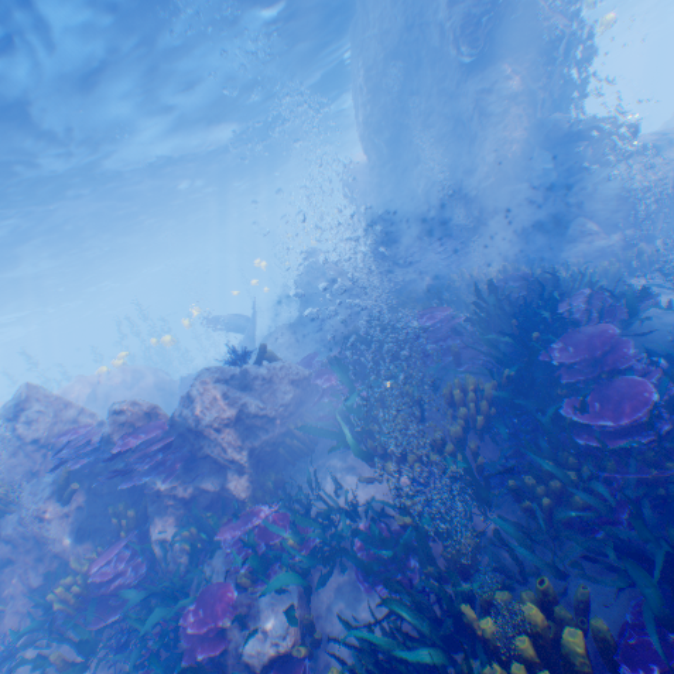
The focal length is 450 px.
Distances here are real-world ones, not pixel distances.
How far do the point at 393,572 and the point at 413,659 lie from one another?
5.58 ft

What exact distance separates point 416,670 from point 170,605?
14.1 ft

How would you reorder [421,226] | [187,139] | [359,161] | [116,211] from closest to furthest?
[421,226], [187,139], [359,161], [116,211]

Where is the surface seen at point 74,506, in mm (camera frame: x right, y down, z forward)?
(-5070, 3217, 8685)

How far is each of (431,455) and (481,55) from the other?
13513 millimetres

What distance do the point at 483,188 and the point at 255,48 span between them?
32.9 feet

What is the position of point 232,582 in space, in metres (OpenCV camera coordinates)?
(-1.54, 3.52, 6.80)

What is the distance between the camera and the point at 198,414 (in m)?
8.01

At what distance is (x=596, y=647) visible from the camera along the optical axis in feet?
15.1

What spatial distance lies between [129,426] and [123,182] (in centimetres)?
1885

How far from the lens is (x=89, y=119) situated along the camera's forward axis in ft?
50.4

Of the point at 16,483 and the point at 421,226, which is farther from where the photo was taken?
the point at 421,226

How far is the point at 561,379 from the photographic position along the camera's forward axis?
7495mm

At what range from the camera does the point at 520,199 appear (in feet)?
52.3

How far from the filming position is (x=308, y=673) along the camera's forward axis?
226 inches

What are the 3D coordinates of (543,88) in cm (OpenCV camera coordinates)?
(698, -852, 1518)

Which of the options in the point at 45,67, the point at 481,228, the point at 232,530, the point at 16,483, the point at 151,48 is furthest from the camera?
the point at 481,228

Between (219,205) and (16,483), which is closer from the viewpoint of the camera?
(16,483)

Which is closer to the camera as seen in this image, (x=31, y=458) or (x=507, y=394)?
(x=507, y=394)

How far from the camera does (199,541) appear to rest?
815cm

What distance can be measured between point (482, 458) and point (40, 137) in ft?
57.5

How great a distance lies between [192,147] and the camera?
22.6 m

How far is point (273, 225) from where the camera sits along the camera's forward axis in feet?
177
